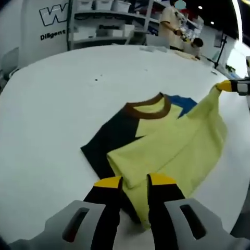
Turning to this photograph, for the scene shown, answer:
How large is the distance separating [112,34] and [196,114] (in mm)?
2249

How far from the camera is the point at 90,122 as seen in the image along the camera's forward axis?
8.59 inches

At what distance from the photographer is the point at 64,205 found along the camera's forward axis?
4.52 inches

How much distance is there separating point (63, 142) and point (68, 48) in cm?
241.6

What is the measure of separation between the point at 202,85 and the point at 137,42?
1.572 meters

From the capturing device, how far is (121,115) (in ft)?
0.766

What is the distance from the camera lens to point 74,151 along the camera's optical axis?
0.572ft

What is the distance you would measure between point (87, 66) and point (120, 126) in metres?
0.353

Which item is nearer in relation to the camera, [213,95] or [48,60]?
[213,95]

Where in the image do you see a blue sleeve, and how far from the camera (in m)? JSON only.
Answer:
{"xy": [183, 103], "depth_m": 0.290}

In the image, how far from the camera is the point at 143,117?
0.237m

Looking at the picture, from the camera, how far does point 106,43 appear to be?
1.933 m

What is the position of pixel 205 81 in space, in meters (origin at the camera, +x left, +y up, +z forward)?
(-0.501, 0.273, 0.515)

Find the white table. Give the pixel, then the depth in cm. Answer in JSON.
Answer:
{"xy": [44, 119], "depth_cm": 20.9}

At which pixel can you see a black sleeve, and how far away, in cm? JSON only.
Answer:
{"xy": [104, 143], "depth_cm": 18.7}

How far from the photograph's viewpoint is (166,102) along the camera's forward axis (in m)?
0.283

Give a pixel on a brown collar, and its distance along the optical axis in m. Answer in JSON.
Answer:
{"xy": [144, 108], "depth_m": 0.255}

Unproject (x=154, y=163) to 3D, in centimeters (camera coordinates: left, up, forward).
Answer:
(-4.7, -6.2, 16.8)

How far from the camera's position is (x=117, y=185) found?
8.6 centimetres

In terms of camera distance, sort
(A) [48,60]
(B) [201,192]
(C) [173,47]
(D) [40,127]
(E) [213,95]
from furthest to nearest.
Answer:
(C) [173,47]
(A) [48,60]
(E) [213,95]
(D) [40,127]
(B) [201,192]

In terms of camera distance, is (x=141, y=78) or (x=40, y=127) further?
(x=141, y=78)
